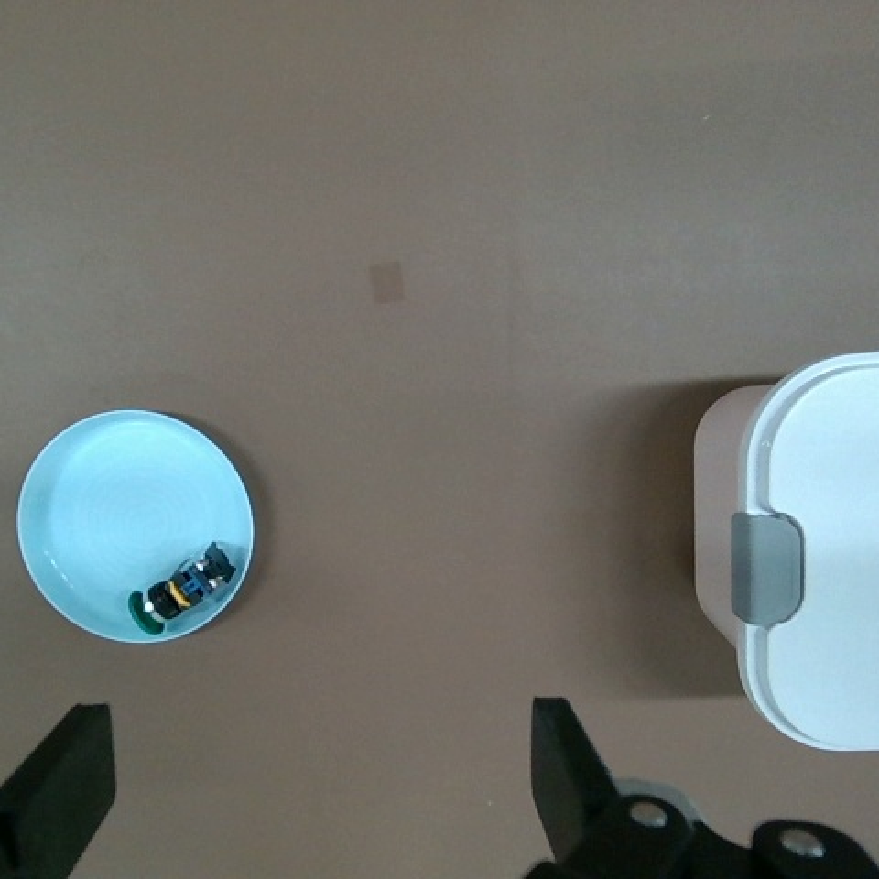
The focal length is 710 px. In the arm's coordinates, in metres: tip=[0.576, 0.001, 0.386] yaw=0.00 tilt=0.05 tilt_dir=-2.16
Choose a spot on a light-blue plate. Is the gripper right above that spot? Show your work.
Light-blue plate: pixel (129, 495)
Where the gripper would land: (373, 461)
Offset right in the image ≈ -0.195 m
Offset up in the image ≈ -0.024 m
Image right, in the arm's axes = (cos(yaw), sin(yaw)) = (cos(0.00), sin(0.00)) = (1.000, 0.000)
Image up, in the arm's axes = (-sin(yaw), cos(yaw)) = (0.000, 1.000)
Move = offset right * image right + offset up * image up = -0.195 * (1.000, 0.000) + (-0.024) * (0.000, 1.000) = (-0.195, -0.024) m
Target = tip + move = (0.576, 0.001) + (-0.195, -0.024) = (0.381, -0.023) m
Distance to move = sqrt((-0.195)^2 + (-0.024)^2) = 0.196 m
Lined up (within 0.02 m)? 0.196 >= 0.02, so no
